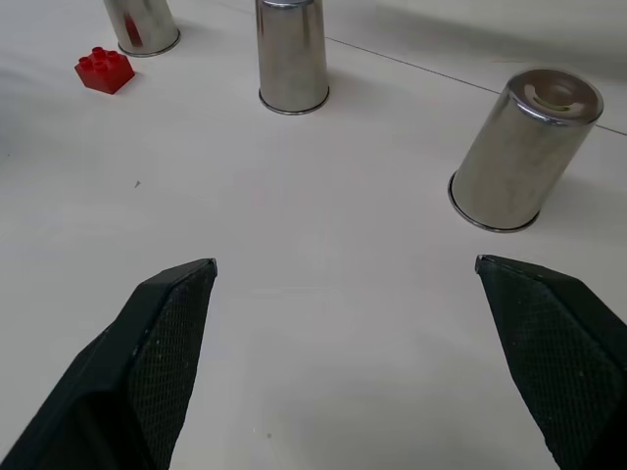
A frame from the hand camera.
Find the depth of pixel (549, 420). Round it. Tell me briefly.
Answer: Pixel (549, 420) sits 7cm from the camera.
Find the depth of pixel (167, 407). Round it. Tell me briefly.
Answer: Pixel (167, 407) sits 7cm from the camera.
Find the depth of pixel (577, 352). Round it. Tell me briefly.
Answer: Pixel (577, 352) sits 7cm from the camera.
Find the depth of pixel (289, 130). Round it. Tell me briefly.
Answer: Pixel (289, 130) sits 30cm from the camera.
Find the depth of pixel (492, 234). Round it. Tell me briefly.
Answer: Pixel (492, 234) sits 24cm from the camera.
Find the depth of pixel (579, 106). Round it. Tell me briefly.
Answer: Pixel (579, 106) sits 19cm from the camera.
